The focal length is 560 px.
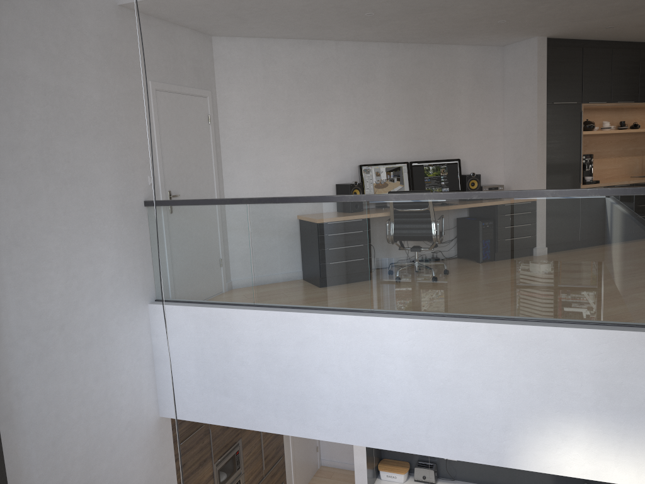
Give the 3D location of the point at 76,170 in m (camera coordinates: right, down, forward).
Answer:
(-1.83, -0.53, 4.15)

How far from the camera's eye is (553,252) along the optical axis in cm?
371

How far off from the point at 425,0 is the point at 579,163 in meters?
3.59

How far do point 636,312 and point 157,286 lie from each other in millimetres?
3744

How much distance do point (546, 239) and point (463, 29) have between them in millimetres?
3386

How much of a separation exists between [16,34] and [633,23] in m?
6.21

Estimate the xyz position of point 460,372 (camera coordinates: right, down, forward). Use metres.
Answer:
(0.98, 0.92, 3.97)

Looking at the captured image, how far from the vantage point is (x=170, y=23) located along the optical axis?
5.18m

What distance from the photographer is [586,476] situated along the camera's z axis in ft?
12.3

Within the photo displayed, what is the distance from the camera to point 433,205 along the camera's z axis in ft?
13.0

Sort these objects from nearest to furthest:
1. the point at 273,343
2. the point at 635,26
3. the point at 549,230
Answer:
1. the point at 549,230
2. the point at 273,343
3. the point at 635,26

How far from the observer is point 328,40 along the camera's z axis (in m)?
6.32

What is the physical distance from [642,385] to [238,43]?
190 inches

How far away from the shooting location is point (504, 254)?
12.6 ft

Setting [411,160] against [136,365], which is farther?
[411,160]

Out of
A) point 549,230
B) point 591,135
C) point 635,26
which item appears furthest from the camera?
point 591,135

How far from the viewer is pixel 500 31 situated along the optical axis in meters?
6.38

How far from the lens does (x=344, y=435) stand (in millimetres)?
4392

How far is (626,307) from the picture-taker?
3.60 m

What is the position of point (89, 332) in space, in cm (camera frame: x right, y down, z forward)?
(-178, 69, 428)

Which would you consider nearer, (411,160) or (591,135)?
(411,160)

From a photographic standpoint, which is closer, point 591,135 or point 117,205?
point 117,205

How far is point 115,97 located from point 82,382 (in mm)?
2258
